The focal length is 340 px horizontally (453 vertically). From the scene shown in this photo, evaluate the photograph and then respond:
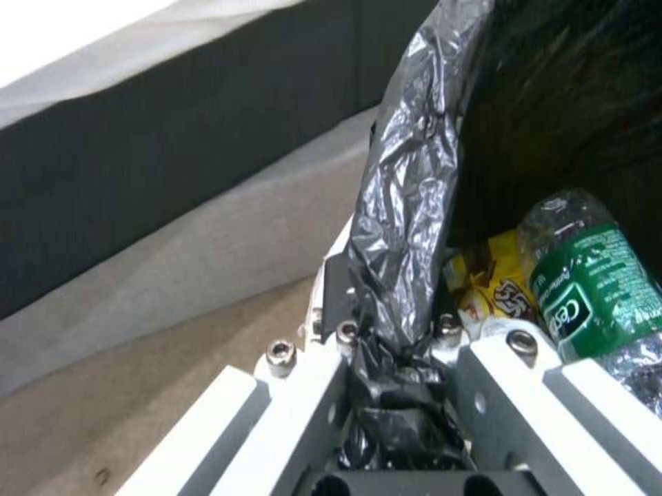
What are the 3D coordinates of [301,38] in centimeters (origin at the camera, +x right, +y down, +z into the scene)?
(-2.7, -15.0, 31.1)

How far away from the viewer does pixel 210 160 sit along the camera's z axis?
32.9 cm

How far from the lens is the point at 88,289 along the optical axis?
1.346ft

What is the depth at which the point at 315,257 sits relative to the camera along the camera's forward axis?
0.511 meters

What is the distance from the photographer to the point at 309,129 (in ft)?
1.247

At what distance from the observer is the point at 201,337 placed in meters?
0.507

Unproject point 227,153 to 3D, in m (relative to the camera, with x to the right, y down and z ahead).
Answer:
(-0.101, -0.077, 0.336)

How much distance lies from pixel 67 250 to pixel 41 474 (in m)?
0.289

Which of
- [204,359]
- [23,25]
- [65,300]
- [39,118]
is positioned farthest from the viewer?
[204,359]

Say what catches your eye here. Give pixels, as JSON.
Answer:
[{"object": "green-labelled bottle", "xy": [593, 289]}, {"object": "black bag", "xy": [407, 207]}, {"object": "yellow wrapper", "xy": [494, 282]}]

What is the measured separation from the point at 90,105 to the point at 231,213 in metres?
0.173

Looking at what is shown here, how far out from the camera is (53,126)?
0.229 m

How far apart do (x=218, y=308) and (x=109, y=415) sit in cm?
17.5

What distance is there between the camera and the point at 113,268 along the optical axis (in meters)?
0.396

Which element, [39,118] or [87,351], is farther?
[87,351]

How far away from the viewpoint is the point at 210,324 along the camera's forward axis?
51.5 centimetres

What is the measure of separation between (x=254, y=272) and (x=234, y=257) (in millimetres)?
44

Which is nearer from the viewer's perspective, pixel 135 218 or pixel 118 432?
pixel 135 218
